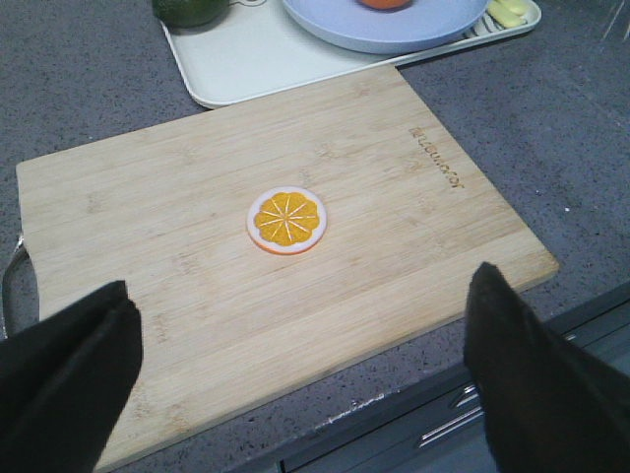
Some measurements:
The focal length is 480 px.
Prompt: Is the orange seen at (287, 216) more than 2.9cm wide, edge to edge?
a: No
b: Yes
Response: b

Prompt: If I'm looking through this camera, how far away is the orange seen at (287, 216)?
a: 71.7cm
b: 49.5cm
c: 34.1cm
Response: c

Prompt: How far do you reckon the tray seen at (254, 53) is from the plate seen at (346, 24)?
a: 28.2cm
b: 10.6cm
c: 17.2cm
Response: b

